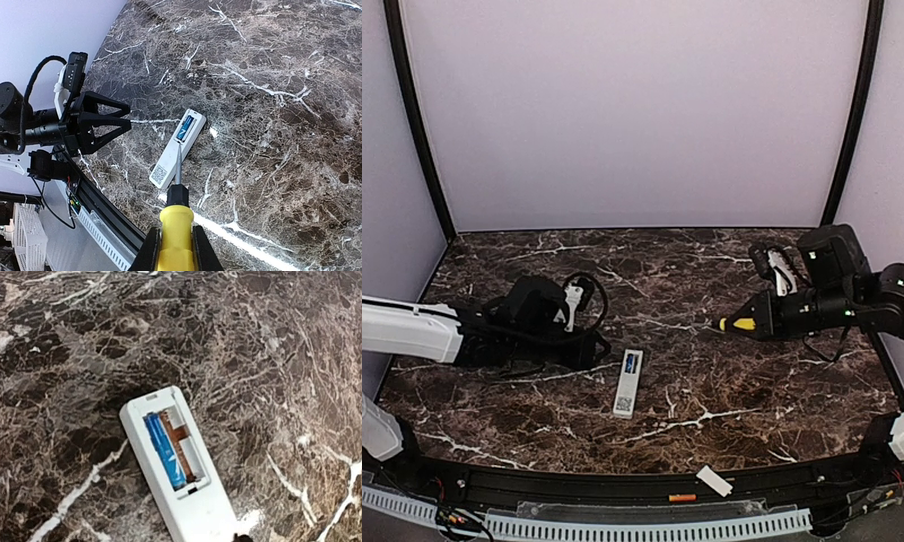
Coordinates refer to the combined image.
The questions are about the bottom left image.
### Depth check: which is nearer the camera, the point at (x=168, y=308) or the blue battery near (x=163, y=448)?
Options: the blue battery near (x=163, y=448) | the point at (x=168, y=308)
the blue battery near (x=163, y=448)

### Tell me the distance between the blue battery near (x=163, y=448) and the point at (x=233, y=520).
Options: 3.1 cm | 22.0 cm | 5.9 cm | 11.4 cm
5.9 cm

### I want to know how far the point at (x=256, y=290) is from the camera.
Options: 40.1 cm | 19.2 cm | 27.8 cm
27.8 cm

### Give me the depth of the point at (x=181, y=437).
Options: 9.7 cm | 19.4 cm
19.4 cm

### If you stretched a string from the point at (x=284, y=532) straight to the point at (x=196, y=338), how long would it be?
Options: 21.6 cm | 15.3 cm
15.3 cm

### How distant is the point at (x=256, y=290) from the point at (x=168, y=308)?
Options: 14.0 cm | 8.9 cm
8.9 cm

